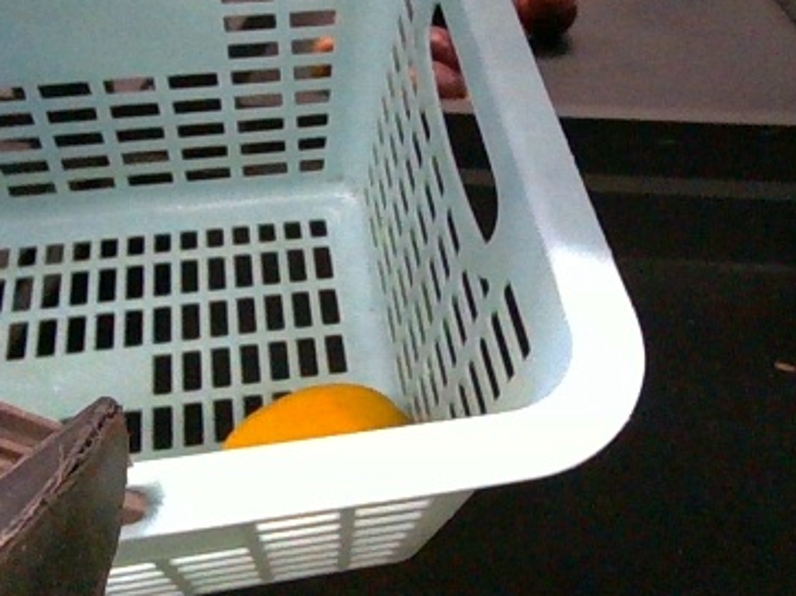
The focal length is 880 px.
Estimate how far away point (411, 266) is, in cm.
37.2
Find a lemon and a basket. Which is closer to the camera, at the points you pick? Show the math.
Lemon: at (321, 410), depth ≈ 34.7 cm
Basket: at (77, 125), depth ≈ 43.5 cm
Depths: 34.7 < 43.5
Closer to the camera: lemon
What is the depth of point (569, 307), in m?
0.213
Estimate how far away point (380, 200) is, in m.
0.433
